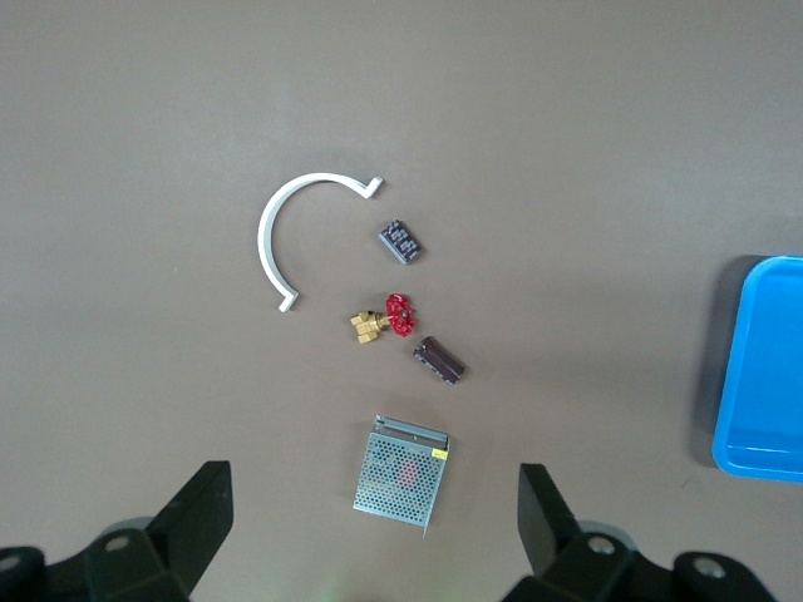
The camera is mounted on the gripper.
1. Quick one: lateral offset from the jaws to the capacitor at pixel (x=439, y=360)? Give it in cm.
Right 5.1 cm
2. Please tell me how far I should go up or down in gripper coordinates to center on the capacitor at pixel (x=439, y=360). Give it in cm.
Down 4.1 cm
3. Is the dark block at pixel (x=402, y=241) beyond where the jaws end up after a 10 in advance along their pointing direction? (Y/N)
Y
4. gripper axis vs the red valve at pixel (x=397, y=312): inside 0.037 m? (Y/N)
Y
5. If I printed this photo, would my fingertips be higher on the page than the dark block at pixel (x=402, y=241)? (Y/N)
N
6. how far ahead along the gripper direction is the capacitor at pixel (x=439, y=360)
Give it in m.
0.424 m
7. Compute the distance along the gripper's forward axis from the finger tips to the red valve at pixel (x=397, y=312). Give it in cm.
40.2 cm
